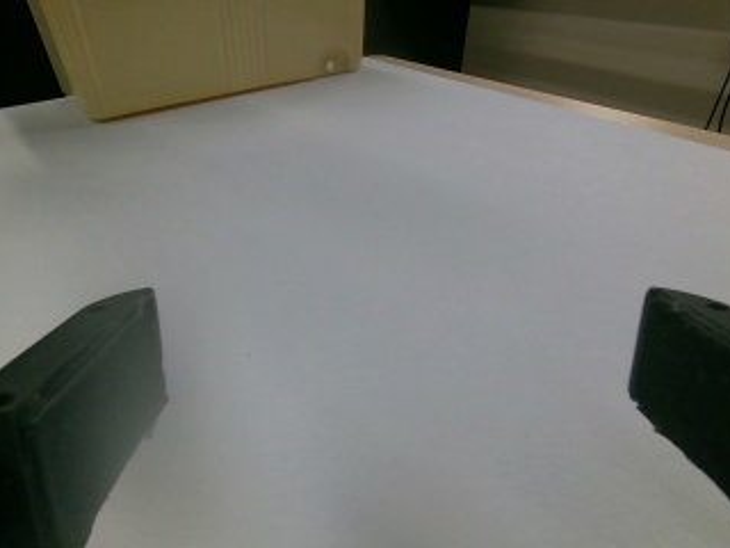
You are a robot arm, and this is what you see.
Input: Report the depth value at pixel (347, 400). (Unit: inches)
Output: About 7.5 in
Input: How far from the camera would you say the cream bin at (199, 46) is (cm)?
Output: About 48.8 cm
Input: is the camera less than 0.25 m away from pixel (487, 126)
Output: Nope
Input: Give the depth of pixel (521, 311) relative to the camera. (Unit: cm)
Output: About 23.2 cm
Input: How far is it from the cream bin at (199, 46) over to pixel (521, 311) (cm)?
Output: About 42.7 cm
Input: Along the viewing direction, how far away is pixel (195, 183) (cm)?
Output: About 35.9 cm
